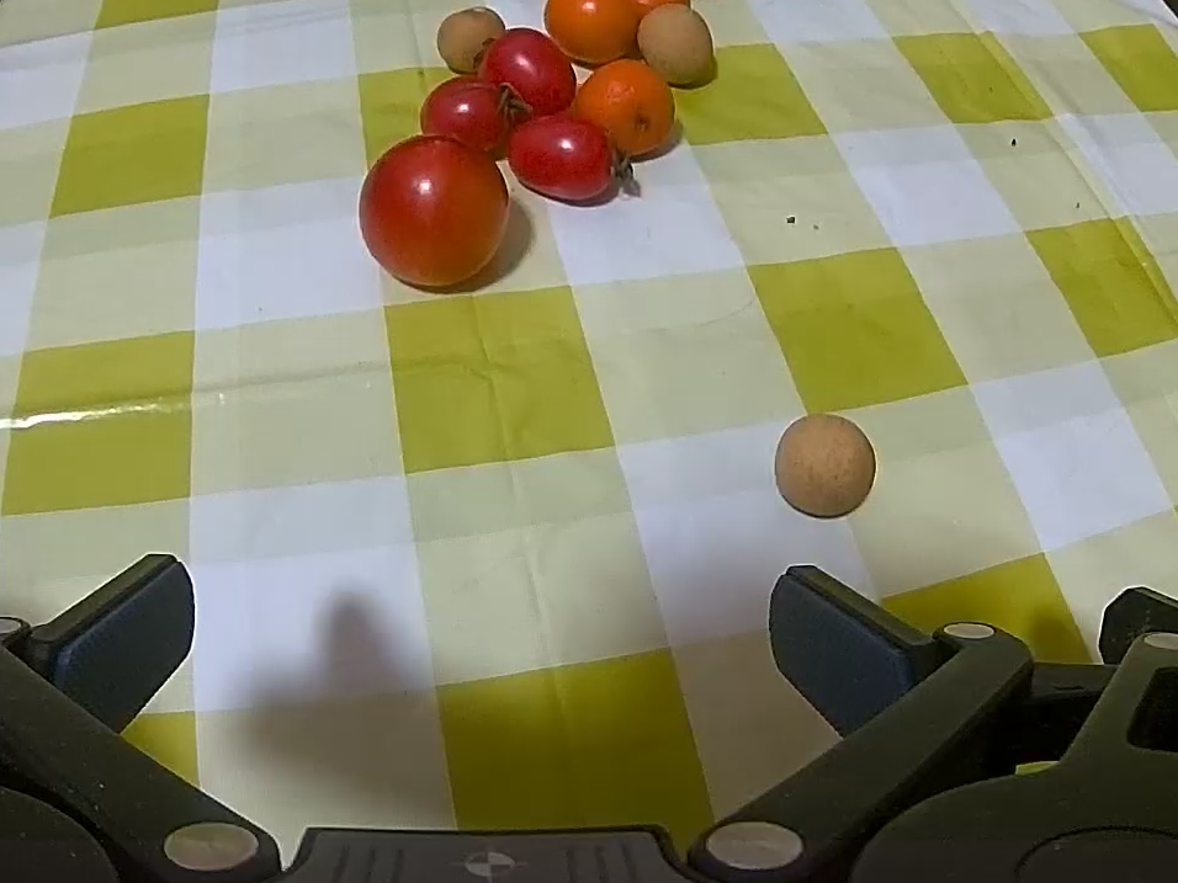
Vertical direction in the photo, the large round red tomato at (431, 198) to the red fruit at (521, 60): up.
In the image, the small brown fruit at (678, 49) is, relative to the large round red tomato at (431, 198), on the right.
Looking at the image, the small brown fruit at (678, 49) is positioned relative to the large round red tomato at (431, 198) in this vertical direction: up.
